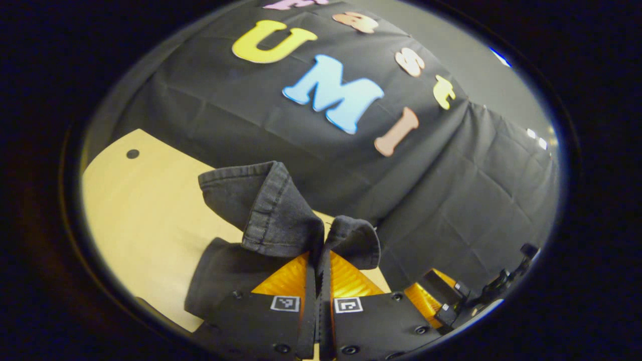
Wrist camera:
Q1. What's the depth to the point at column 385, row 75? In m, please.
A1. about 0.471 m

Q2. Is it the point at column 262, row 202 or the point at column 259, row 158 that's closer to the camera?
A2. the point at column 262, row 202

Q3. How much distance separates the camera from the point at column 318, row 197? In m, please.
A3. about 0.823 m

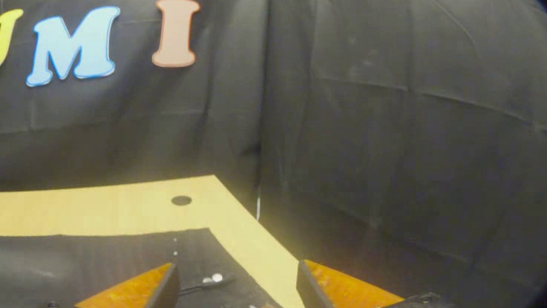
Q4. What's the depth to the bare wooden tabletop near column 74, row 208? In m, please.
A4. about 0.437 m

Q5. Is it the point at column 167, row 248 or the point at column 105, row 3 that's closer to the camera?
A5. the point at column 167, row 248

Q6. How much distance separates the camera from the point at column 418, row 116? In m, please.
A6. about 0.448 m

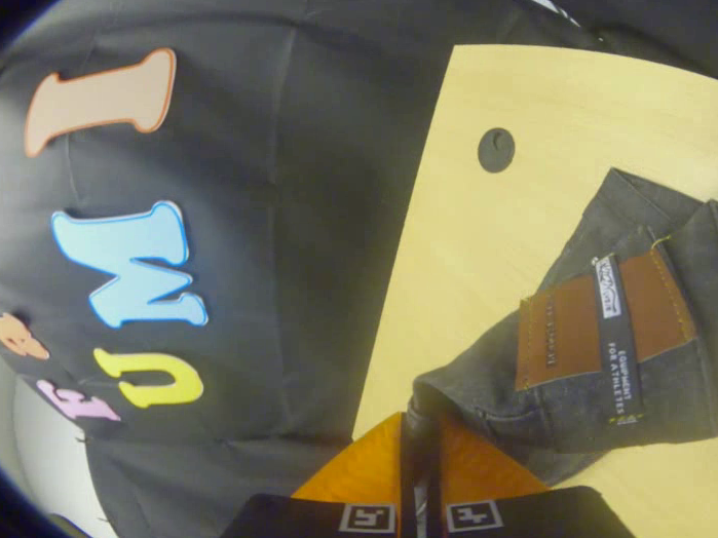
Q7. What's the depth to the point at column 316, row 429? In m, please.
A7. about 1.184 m

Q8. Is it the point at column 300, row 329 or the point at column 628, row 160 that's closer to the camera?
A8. the point at column 628, row 160

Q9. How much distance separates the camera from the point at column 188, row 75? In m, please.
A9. about 0.365 m

